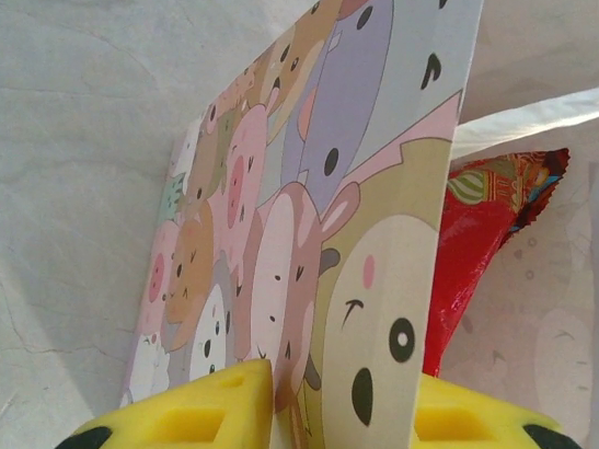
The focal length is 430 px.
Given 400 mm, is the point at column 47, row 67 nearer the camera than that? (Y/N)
Y
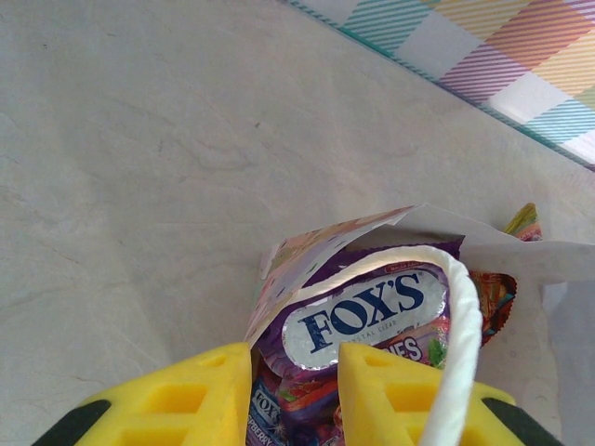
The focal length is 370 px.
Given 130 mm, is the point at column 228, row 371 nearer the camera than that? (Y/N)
Y
